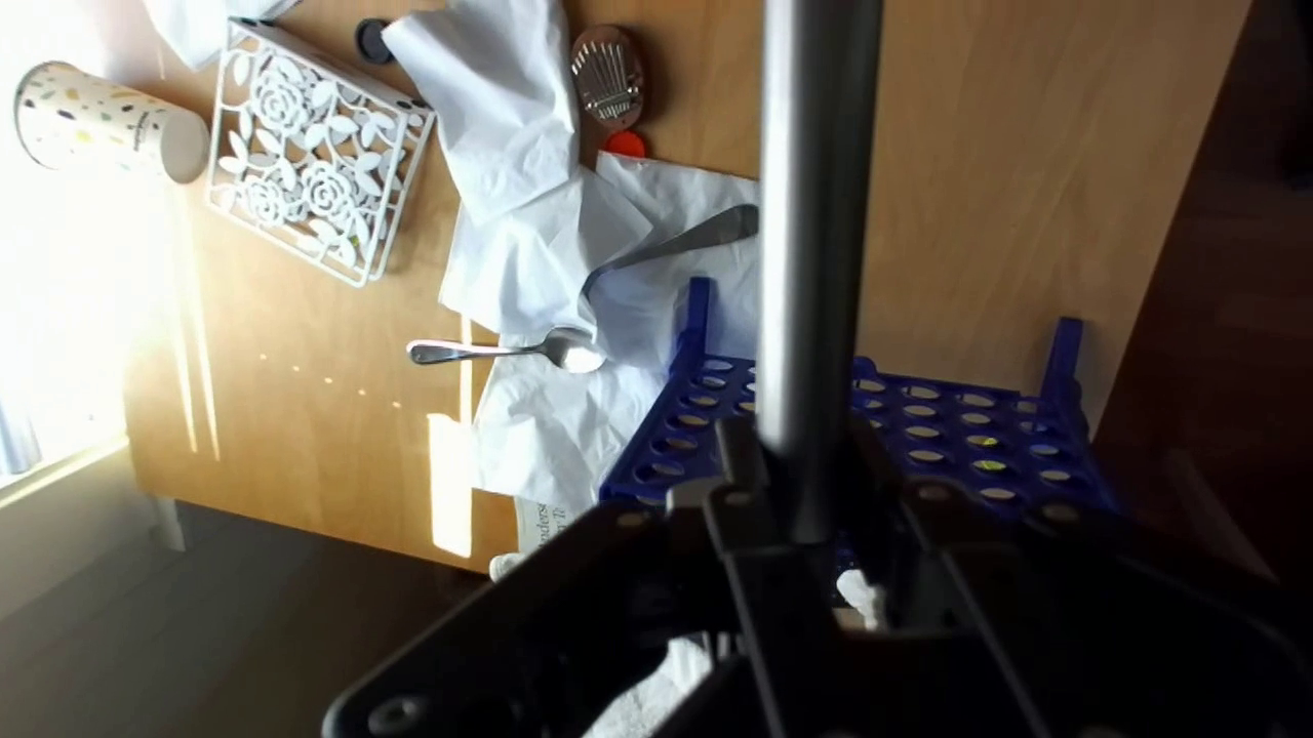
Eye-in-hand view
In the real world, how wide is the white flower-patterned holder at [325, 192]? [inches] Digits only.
6.3
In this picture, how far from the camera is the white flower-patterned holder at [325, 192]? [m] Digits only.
0.597
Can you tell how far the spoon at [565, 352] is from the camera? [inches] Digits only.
24.4
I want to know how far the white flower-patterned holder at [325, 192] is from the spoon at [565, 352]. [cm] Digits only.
22.7
